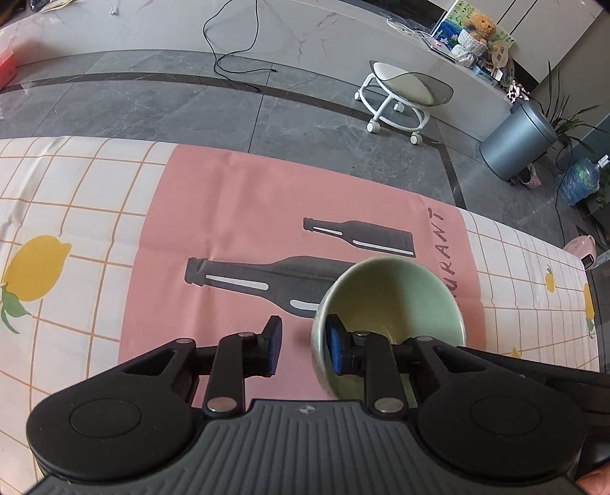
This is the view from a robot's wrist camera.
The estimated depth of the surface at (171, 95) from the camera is 74.3 cm.
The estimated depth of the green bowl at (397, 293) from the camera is 16.6 cm.
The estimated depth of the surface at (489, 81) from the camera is 94.8 cm.
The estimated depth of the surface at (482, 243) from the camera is 26.7 cm.
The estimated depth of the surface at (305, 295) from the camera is 18.5 cm.
